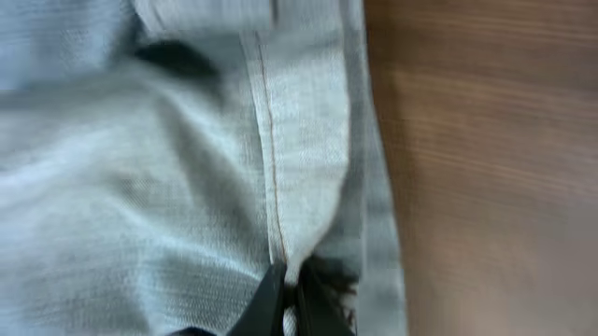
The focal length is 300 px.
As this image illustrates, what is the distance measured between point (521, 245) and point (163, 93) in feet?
0.51

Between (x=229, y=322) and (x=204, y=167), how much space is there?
2.82 inches

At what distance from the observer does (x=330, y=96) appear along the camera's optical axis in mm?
116

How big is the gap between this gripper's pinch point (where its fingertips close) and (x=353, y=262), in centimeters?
3.5

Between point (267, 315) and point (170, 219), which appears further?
point (170, 219)

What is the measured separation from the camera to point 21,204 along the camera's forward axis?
170 millimetres

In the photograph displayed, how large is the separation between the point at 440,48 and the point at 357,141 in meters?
0.04

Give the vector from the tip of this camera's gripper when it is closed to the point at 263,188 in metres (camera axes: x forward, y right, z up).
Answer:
(0.034, -0.013, 0.026)

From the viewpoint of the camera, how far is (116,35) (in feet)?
0.44

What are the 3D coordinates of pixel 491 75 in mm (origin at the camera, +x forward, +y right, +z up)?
(97, 63, 30)

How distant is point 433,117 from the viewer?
0.10 metres

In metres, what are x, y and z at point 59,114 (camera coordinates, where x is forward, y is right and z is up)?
(0.153, -0.120, 0.027)

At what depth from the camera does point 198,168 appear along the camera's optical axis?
13.8 cm

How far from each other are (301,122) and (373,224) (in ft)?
0.16

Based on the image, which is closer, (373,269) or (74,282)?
(373,269)

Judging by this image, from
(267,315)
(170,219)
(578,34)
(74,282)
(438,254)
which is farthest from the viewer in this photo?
(74,282)

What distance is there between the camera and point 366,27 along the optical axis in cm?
10.4

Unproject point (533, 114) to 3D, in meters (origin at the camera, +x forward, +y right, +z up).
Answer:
(0.096, 0.076, 0.017)

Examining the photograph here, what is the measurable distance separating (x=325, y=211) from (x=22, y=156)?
0.17 metres

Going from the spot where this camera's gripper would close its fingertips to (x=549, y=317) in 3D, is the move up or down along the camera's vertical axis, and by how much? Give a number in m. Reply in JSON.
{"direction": "down", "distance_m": 0.020}

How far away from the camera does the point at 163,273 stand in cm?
14.9

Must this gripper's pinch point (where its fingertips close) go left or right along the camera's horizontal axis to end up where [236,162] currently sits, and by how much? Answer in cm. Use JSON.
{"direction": "left", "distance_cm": 2.6}

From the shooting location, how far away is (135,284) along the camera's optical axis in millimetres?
155

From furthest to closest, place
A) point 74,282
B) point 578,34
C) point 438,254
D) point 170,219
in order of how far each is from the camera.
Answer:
1. point 74,282
2. point 170,219
3. point 438,254
4. point 578,34

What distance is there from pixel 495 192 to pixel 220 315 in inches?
4.90

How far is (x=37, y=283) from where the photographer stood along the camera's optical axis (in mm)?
172

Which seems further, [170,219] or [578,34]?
[170,219]
